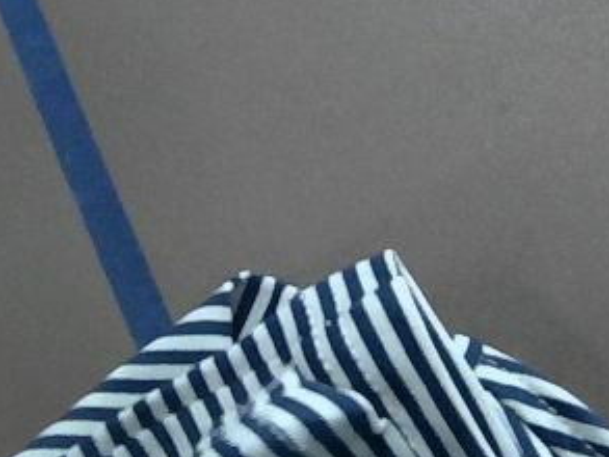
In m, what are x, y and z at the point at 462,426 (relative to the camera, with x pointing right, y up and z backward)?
(0.028, -0.036, -0.172)

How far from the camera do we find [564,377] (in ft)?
0.64

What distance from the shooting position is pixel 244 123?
0.22 m

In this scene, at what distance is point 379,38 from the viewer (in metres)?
0.22

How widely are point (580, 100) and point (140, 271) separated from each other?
0.10 metres

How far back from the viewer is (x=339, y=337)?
0.587 ft

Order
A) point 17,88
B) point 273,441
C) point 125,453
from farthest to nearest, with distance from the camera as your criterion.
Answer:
point 17,88
point 125,453
point 273,441

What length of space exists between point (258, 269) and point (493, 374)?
0.183ft

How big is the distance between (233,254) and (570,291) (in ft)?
0.24

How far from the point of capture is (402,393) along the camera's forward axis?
174mm

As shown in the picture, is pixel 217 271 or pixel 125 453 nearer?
pixel 125 453

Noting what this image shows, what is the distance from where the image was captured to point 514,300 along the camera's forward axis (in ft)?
0.66

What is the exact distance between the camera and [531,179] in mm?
204

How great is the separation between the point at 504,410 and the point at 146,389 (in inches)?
2.85

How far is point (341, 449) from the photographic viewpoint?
6.60 inches

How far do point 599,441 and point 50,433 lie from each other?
11.1 centimetres

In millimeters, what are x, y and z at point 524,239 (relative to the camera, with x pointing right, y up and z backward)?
(46, -2, -202)

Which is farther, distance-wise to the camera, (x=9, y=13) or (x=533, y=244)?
(x=9, y=13)

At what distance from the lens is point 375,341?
0.18 metres

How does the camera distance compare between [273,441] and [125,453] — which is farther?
[125,453]

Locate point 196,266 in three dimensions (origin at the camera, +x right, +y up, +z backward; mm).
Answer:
(-24, -9, -214)

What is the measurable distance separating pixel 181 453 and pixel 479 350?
63 millimetres

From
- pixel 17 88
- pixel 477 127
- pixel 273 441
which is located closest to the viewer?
pixel 273 441
